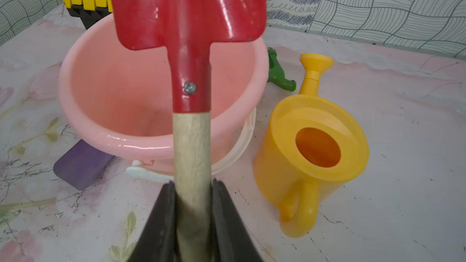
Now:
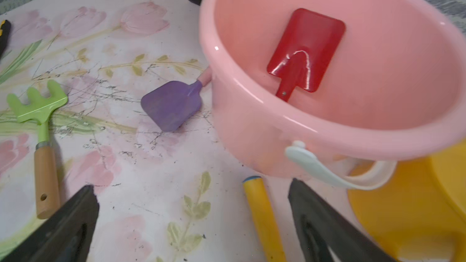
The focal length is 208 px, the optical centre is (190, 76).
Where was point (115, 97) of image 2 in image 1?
[29, 173]
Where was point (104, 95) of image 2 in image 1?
[17, 176]
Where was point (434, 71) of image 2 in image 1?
[249, 67]
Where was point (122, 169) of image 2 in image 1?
[43, 248]
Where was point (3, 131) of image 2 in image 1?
out of view
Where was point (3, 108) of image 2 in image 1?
out of view
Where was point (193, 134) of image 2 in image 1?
[115, 179]
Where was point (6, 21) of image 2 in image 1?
out of view
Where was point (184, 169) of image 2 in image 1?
[109, 219]
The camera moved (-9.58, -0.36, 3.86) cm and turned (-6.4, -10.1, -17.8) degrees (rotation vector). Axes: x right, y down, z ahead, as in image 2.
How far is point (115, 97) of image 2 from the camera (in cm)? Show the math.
Match in image 1: (29, 173)
Lens distortion: small, but non-square pixels can throw off triangulation
Depth by eye ≈ 34.8 cm
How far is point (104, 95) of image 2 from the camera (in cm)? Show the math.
Match in image 1: (17, 176)
Lens distortion: small, but non-square pixels can throw off triangulation
Depth by eye ≈ 35.0 cm
